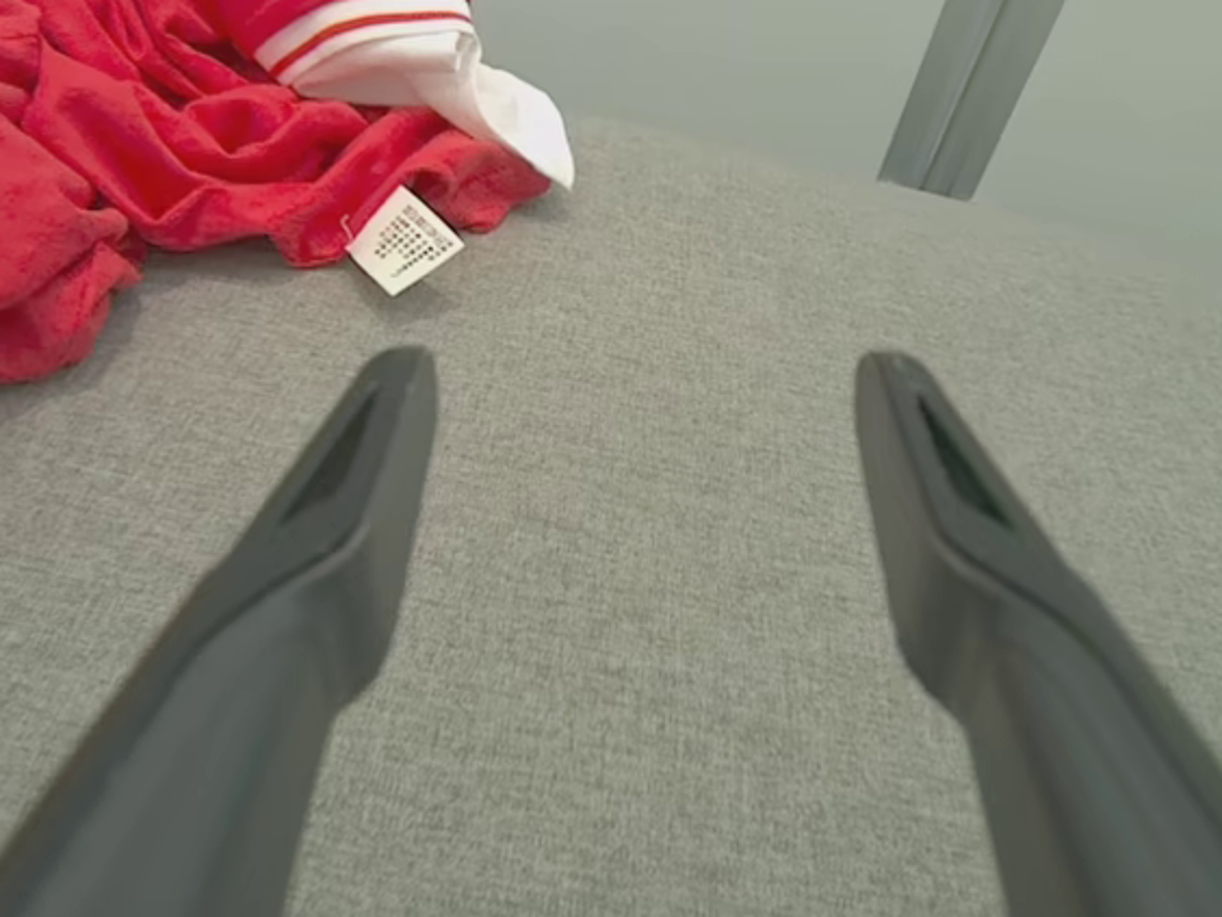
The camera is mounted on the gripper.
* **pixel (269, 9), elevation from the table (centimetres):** 4.7
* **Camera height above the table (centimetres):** 19.6
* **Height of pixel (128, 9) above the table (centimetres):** 4.3
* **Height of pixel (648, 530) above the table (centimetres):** 0.0
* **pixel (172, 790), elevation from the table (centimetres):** 13.2
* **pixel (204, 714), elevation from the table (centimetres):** 13.1
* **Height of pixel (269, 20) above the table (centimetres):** 4.3
